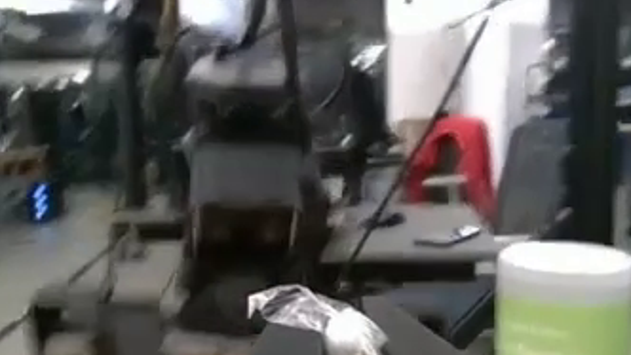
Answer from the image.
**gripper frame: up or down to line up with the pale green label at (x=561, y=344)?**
Down

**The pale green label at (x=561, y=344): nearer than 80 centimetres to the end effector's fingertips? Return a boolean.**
True

